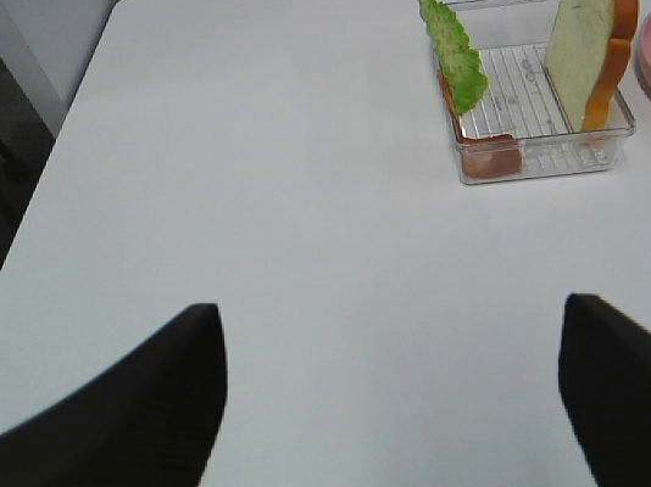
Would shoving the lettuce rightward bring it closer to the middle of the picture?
No
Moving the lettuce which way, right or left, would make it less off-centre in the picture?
Left
